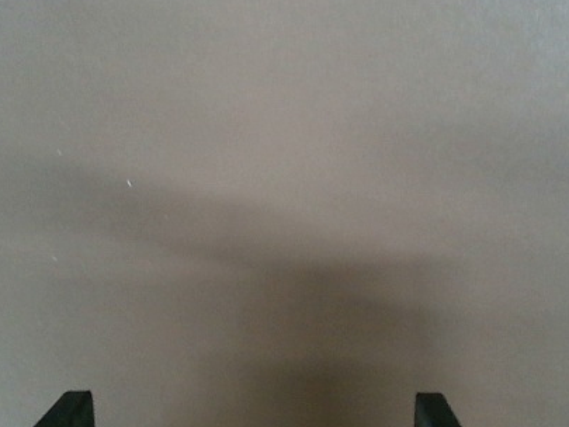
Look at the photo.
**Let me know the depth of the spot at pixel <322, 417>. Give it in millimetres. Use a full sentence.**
Looking through the camera, the spot at pixel <322, 417> is about 316 millimeters away.

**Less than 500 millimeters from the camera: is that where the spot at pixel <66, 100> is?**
Yes.

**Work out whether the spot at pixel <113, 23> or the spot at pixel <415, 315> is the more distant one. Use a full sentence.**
Comparing the spot at pixel <113, 23> with the spot at pixel <415, 315>, the object at greater depth is the spot at pixel <415, 315>.

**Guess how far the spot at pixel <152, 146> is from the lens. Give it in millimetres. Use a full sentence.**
Seen from the camera, the spot at pixel <152, 146> lies at a depth of 261 millimeters.

